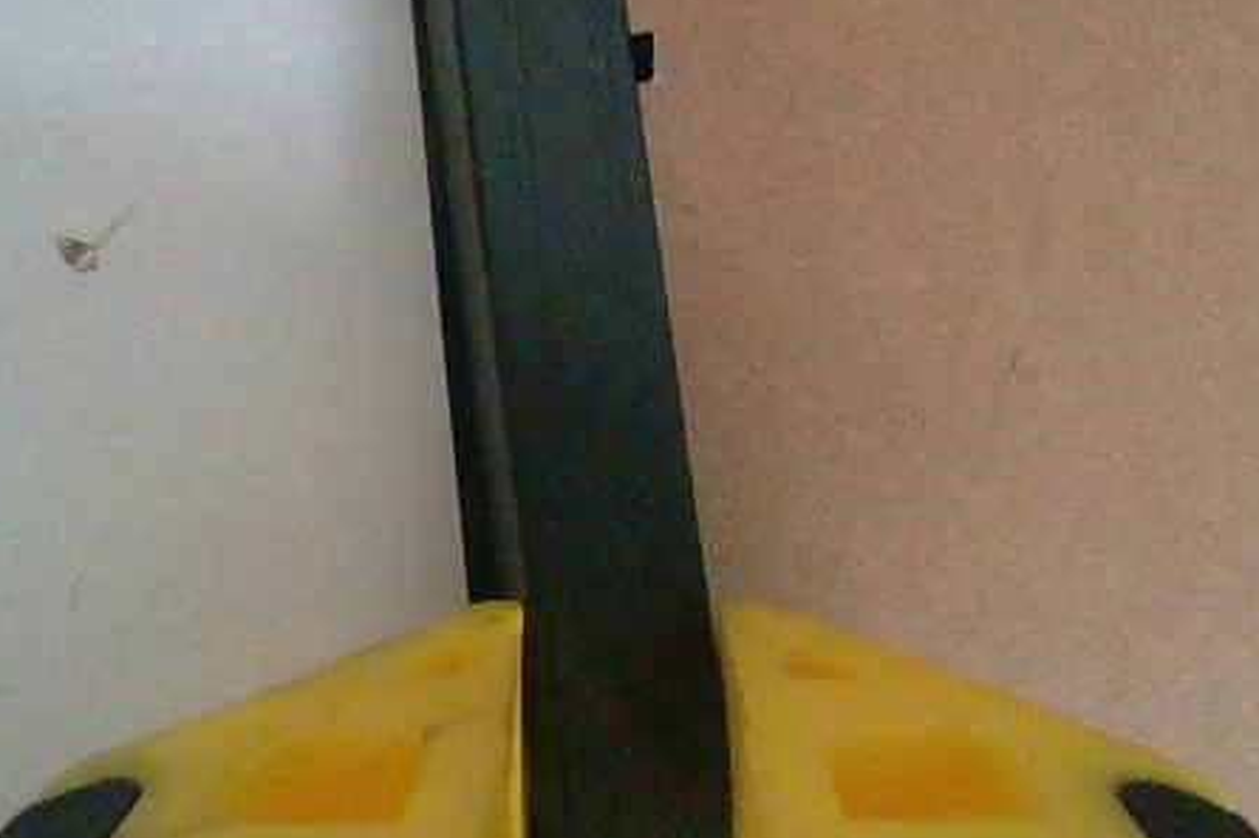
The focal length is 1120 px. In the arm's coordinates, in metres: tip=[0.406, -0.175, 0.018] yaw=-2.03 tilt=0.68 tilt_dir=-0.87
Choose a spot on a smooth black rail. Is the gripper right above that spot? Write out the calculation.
Smooth black rail: pixel (538, 137)
Spot straight below the gripper: (619, 663)
Gap right in the picture ≈ -0.008 m
Gap up in the picture ≈ 0.043 m
Picture right, in the arm's axes = (cos(yaw), sin(yaw)) = (cos(-2.03), sin(-2.03)) = (-0.443, -0.896)
Picture up, in the arm's axes = (-sin(yaw), cos(yaw)) = (0.896, -0.443)
Move = gap right × picture right + gap up × picture up = -0.008 × (-0.443, -0.896) + 0.043 × (0.896, -0.443) = (0.042, -0.012) m
New position = tip + move = (0.406, -0.175) + (0.042, -0.012) = (0.448, -0.187) m
Distance to move = √(0.042² + (-0.012)²) = 0.044 m
Lined up (within 0.02 m)? 0.044 ≥ 0.02, so no
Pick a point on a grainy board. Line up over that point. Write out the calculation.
Grainy board: pixel (1065, 137)
Spot straight below the gripper: (619, 663)
Gap right in the picture ≈ 0.056 m
Gap up in the picture ≈ 0.051 m
Picture right, in the arm's axes = (cos(yaw), sin(yaw)) = (cos(-2.03), sin(-2.03)) = (-0.443, -0.896)
Picture up, in the arm's axes = (-sin(yaw), cos(yaw)) = (0.896, -0.443)
Move = gap right × picture right + gap up × picture up = 0.056 × (-0.443, -0.896) + 0.051 × (0.896, -0.443) = (0.021, -0.073) m
New position = tip + move = (0.406, -0.175) + (0.021, -0.073) = (0.427, -0.248) m
Distance to move = √(0.021² + (-0.073)²) = 0.076 m
Lined up before the move (within 0.02 m)? 0.076 ≥ 0.02, so no
